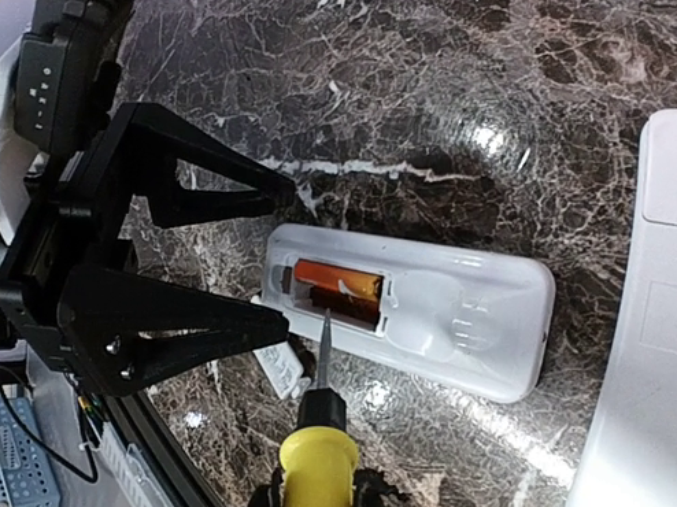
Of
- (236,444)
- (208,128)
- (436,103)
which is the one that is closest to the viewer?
(436,103)

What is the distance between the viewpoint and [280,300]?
0.207 m

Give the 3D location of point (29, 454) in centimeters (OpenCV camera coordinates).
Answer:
(-46.1, 30.0, 55.2)

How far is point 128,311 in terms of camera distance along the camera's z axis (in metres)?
0.137

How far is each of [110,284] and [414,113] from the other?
0.444 ft

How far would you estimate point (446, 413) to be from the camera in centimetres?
17.4

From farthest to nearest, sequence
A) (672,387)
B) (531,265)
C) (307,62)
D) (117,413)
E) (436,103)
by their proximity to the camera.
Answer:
(117,413)
(307,62)
(436,103)
(531,265)
(672,387)

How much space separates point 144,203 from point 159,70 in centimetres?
11.1

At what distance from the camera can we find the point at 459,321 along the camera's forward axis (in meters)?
0.153

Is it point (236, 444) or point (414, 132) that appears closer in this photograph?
point (414, 132)

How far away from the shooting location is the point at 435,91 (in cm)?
18.2

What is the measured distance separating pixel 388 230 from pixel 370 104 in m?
0.058

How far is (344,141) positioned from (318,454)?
0.494ft

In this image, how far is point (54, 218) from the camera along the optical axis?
14.8cm

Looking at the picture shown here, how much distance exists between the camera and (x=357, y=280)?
17.9 centimetres

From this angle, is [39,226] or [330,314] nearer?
[39,226]

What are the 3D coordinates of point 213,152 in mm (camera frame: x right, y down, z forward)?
(-52, -43, 190)

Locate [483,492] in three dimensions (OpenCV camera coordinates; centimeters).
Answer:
(5.7, 9.2, 16.0)

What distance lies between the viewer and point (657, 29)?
0.403 ft

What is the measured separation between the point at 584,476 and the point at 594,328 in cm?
4.8

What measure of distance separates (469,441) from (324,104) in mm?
166

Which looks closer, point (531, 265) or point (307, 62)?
point (531, 265)

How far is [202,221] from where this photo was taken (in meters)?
0.221
